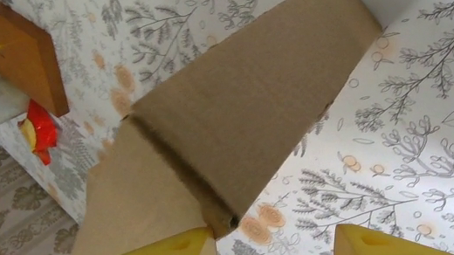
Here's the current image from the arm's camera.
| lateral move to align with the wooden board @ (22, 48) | left: 29.5 centimeters |
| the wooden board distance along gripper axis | 32.6 centimeters |
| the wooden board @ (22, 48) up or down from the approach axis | down |
